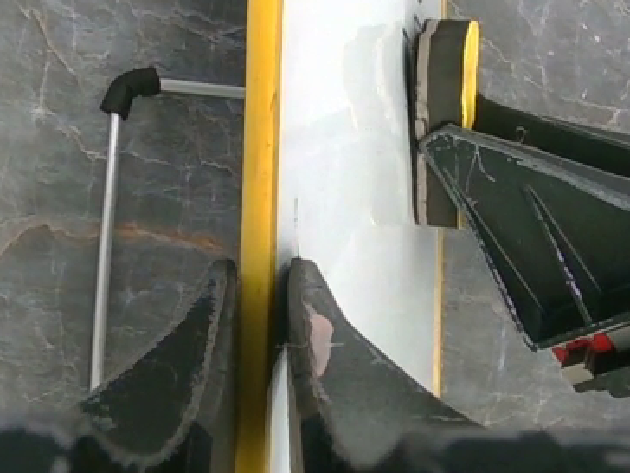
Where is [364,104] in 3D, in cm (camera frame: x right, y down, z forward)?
(1.3, -3.6, 20.2)

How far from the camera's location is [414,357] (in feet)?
0.92

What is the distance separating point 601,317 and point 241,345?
0.15 m

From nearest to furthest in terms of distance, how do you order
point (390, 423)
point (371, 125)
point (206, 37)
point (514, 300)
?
point (390, 423) < point (371, 125) < point (514, 300) < point (206, 37)

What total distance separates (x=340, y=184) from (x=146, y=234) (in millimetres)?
135

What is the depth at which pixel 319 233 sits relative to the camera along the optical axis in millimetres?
167

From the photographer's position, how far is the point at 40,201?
0.903ft

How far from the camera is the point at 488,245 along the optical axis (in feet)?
0.84

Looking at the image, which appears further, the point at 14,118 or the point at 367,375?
the point at 14,118

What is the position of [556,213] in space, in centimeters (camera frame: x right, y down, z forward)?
(7.6, -0.8, 24.2)

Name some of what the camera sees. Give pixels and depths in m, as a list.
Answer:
- board [360,149]: 0.201 m
- eraser [445,87]: 0.252 m

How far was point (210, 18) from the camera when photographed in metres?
0.30

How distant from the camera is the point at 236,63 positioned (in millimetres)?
308

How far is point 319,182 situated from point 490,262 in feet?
0.36

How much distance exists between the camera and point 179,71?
297 millimetres

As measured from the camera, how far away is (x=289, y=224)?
14.7cm

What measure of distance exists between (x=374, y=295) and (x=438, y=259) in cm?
11.7

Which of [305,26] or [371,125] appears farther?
[371,125]
